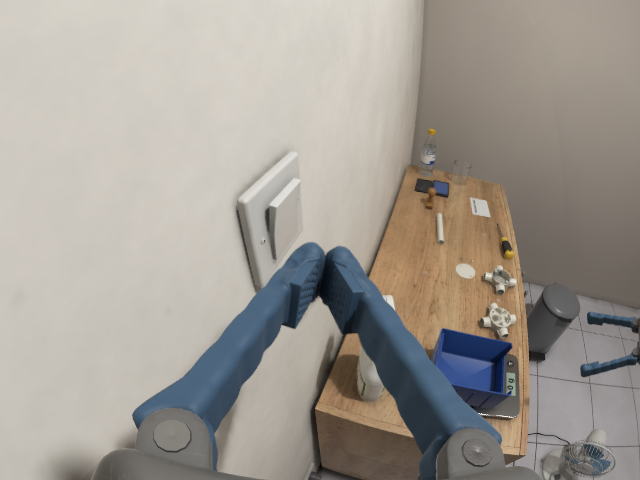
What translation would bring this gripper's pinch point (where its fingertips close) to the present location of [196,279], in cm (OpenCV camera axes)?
(-7.8, 0.8, 0.8)

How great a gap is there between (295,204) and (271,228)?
0.04 metres

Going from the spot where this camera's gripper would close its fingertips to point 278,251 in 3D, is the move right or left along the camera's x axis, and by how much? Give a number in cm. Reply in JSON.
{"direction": "left", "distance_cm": 3.6}

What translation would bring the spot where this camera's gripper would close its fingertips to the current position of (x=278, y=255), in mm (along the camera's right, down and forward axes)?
(-36, -3, 86)

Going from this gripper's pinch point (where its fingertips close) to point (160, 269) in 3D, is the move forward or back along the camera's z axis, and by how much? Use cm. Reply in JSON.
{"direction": "back", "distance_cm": 2.4}

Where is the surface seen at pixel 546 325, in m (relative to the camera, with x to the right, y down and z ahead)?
(1.178, 0.445, 1.290)

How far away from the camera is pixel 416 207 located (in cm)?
115.1

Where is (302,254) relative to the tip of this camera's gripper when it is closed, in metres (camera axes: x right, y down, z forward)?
(-0.010, -0.009, -0.019)

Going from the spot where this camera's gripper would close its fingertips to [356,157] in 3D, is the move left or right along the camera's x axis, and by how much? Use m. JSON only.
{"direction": "right", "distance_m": 0.058}

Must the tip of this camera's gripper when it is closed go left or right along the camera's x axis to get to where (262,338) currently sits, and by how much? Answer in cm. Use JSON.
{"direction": "left", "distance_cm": 2.2}

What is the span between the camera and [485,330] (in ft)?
2.34

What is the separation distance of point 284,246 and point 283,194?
52 mm

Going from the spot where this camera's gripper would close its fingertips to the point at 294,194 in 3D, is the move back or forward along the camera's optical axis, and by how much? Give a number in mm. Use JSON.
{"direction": "forward", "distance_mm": 77}

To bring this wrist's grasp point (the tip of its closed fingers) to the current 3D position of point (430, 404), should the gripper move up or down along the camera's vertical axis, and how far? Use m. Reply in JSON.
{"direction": "down", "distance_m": 0.035}

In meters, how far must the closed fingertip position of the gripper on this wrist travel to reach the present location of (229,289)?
0.09

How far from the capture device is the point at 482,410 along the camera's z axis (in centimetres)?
53.3

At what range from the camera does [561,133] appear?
4.064 ft

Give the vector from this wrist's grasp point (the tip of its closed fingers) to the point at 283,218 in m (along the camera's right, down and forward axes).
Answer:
(-0.030, -0.034, 0.073)

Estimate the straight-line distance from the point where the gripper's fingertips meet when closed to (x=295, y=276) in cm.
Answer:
3.9

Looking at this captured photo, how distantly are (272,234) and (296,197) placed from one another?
40mm
